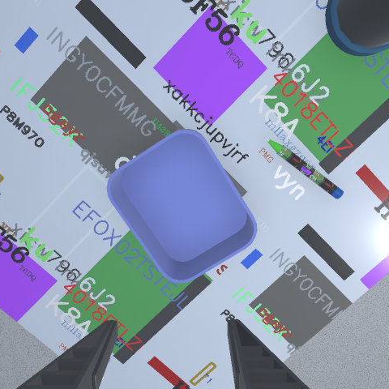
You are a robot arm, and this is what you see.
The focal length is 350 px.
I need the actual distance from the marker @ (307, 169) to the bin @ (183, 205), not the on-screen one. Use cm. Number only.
15.5
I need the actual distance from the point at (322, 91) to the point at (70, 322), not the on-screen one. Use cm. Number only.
43.4
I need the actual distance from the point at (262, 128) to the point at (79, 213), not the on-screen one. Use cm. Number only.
24.8
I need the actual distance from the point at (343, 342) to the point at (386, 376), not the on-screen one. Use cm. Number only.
20.8
